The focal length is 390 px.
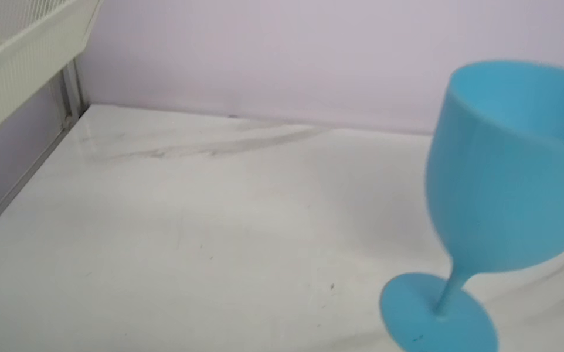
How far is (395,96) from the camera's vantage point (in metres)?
0.510

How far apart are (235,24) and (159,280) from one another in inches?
12.09

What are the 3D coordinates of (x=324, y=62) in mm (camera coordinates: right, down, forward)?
(48, -132, 494)

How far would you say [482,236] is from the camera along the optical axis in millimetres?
226

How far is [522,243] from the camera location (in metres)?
0.219

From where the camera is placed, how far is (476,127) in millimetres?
195

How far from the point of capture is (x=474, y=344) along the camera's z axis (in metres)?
0.301

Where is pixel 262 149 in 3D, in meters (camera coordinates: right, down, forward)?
(-0.026, -0.030, 0.459)

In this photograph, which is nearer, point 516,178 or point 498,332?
point 516,178

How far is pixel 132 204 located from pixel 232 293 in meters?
0.137

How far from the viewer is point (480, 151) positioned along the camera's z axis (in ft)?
0.650

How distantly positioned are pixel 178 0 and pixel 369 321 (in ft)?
1.279

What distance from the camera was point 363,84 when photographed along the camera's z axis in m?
0.505

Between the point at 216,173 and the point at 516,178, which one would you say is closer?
the point at 516,178

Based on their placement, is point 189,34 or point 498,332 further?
point 189,34

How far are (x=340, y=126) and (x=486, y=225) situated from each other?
33.2 centimetres

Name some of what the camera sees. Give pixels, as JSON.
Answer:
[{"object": "glass", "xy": [525, 186]}]

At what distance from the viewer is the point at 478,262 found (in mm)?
245
